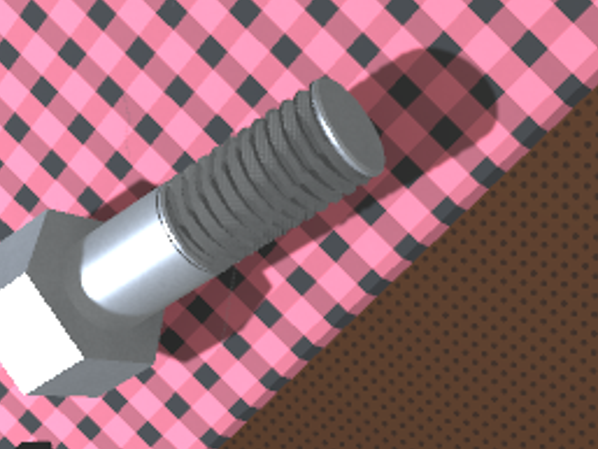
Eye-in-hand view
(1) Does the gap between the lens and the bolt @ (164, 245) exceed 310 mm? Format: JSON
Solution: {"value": false}
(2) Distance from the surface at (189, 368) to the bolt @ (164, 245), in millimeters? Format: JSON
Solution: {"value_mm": 45}
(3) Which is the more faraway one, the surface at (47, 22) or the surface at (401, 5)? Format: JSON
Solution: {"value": "surface at (47, 22)"}
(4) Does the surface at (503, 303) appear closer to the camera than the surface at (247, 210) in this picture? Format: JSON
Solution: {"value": false}
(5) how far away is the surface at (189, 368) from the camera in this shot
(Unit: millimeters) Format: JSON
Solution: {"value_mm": 204}
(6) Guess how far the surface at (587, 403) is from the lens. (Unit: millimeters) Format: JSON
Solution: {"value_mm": 1021}
